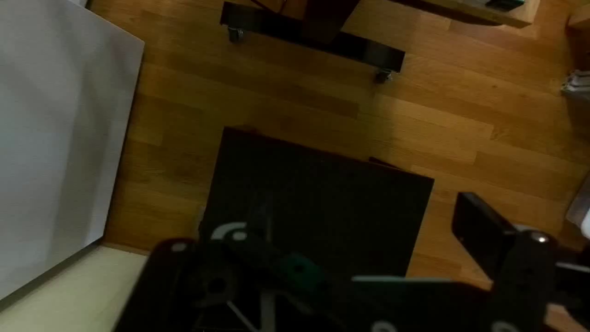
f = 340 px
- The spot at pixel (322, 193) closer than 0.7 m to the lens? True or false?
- false
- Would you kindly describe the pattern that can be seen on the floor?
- The floor has a pattern of long, narrow wood planks with visible seams between them.
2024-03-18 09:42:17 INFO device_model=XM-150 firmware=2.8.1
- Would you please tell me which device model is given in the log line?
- The device model given in the log line is XM-150.
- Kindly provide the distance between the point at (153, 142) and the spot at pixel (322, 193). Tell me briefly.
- Approximately 0.750 m.
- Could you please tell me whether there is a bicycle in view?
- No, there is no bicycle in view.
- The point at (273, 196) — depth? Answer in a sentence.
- I'd say 0.843 m.
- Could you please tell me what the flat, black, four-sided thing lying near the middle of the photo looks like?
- A black rectangular panel or mat
